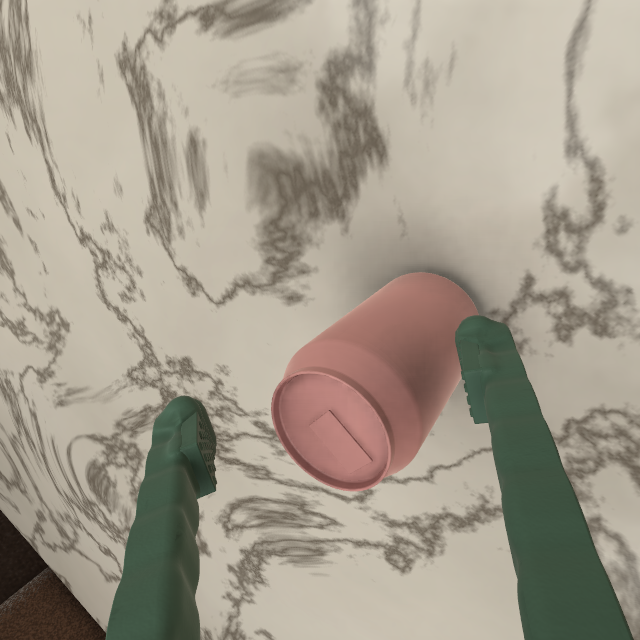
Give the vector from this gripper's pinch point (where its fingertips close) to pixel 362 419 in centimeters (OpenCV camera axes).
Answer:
(1.0, 1.0, -1.6)

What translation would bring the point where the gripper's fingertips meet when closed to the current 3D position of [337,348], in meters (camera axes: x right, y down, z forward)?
(0.002, -0.015, -0.009)

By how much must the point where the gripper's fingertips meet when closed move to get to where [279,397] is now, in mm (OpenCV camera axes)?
(-21, 6, 3)

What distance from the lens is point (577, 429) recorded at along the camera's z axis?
23.6 cm

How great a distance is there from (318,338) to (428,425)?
53 mm

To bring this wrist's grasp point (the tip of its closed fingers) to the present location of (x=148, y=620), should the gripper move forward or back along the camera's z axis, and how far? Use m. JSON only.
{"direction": "back", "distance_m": 0.095}

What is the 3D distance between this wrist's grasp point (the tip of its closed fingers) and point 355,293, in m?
0.116

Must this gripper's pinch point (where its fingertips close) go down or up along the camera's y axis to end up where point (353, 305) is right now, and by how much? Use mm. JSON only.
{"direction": "up", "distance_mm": 34}

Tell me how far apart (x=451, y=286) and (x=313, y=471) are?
0.114 m

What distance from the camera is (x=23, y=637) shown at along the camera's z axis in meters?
0.832

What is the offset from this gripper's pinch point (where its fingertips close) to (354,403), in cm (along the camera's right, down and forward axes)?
(0.8, 0.4, -1.6)

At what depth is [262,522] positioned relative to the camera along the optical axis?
16.92 inches

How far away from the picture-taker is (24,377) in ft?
2.004

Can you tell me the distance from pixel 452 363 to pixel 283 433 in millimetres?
77

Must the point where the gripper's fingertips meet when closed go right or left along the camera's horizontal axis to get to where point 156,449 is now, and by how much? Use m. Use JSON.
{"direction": "left", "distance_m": 0.057}

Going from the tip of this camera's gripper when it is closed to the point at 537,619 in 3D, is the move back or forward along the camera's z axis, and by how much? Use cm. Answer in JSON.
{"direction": "back", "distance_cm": 11.4}

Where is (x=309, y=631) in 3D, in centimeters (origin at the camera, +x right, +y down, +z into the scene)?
(-1.1, 32.2, 45.8)

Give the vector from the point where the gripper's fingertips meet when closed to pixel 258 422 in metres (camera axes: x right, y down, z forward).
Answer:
(-0.057, 0.062, 0.205)

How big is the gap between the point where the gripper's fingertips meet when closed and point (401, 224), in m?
0.115

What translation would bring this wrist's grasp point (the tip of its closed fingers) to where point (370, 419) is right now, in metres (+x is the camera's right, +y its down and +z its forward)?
(0.013, 0.010, -0.017)
